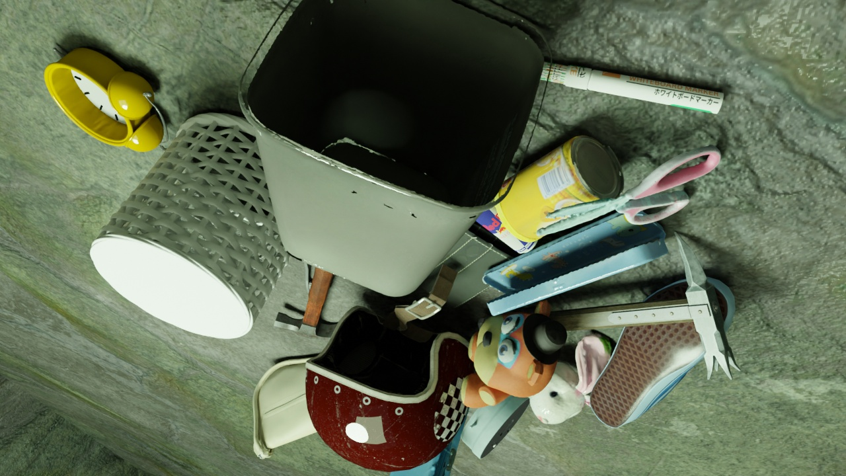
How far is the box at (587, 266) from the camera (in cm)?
64.9
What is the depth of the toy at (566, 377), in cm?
82.4
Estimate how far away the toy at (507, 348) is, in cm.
70.7
